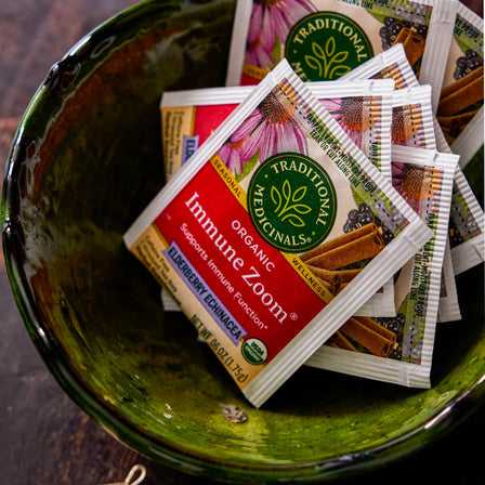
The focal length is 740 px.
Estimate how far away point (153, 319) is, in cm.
21.6
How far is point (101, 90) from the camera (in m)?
0.197
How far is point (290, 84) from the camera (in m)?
0.198
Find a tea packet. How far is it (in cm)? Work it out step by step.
Pixel: (273, 233)
Edges: (237, 382), (309, 90)
Apparent size = √((309 − 237)² + (382 − 90)²) = 301 px
Physical size ≈ 8.1 cm
Distance from the camera = focal length × physical size ÷ apparent size = 740 × 8.1 ÷ 301 = 19.9 cm
